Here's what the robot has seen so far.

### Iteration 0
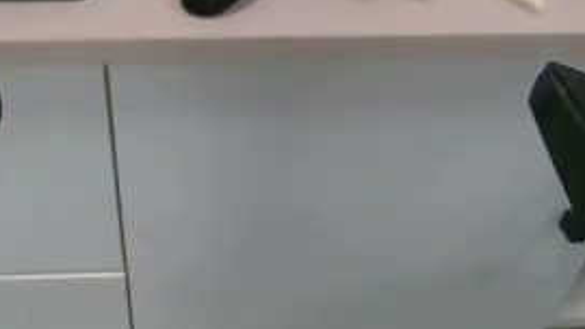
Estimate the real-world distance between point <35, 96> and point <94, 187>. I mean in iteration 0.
around 3.5 inches

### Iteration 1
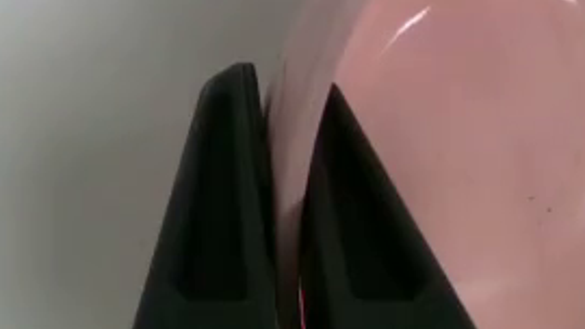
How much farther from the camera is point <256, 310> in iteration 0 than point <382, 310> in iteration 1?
21.3 inches
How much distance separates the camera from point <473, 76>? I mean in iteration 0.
around 18.1 inches

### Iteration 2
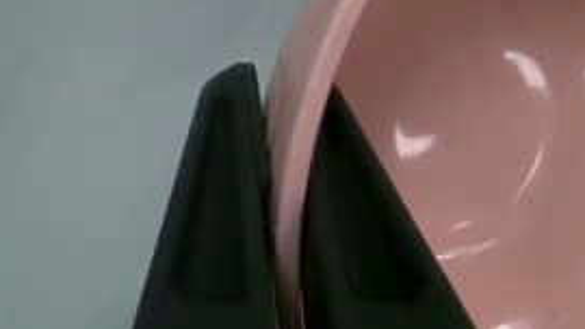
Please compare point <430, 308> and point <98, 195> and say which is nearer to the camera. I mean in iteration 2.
point <430, 308>

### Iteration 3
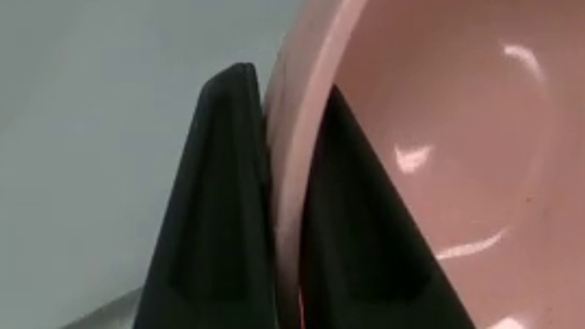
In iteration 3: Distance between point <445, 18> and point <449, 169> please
around 1.4 inches
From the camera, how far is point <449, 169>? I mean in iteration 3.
around 6.7 inches
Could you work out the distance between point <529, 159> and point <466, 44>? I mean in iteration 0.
around 5.3 inches
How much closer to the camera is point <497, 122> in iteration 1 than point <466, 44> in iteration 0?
10.2 inches
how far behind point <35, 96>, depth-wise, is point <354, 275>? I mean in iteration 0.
around 6.9 inches
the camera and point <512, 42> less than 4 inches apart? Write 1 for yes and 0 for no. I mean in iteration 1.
0
